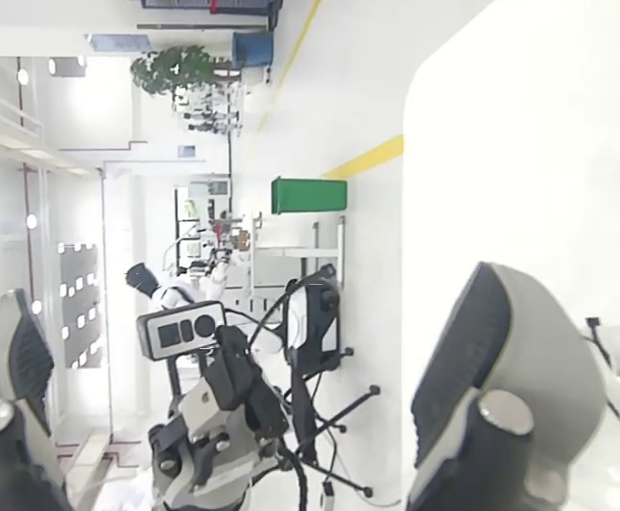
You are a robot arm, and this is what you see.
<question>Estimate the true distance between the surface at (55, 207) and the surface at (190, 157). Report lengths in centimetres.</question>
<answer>around 248 centimetres</answer>
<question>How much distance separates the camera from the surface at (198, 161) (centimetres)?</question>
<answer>around 693 centimetres</answer>
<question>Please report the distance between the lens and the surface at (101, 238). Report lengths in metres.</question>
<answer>around 6.75 metres</answer>
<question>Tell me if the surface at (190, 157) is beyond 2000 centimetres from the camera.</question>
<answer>no</answer>
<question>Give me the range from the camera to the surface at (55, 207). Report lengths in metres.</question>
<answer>around 6.63 metres</answer>
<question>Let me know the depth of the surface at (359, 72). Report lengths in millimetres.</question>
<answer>around 2659 millimetres</answer>
